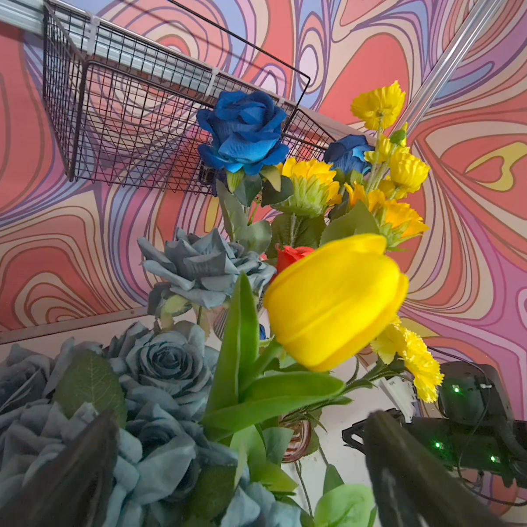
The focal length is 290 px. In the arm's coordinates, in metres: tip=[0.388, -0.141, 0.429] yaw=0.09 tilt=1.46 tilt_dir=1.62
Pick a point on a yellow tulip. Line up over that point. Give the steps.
Yellow tulip: at (330, 312)
Spot straight below the gripper: (173, 516)
Error right in the image ≈ 0.011 m
Error up in the image ≈ 0.013 m
Image right, in the arm's axes = (cos(yaw), sin(yaw)) = (cos(0.09), sin(0.09)) = (0.996, 0.090)
Image up, in the arm's axes = (-sin(yaw), cos(yaw)) = (-0.090, 0.996)
Move = error right × image right + error up × image up = 0.011 × (0.996, 0.090) + 0.013 × (-0.090, 0.996) = (0.010, 0.014) m
Goal = tip + move = (0.388, -0.141) + (0.010, 0.014) = (0.398, -0.127) m
Length of the move = √(0.010² + 0.014²) = 0.017 m
Lined up to begin with (within 0.02 m)? 0.017 < 0.02, so yes
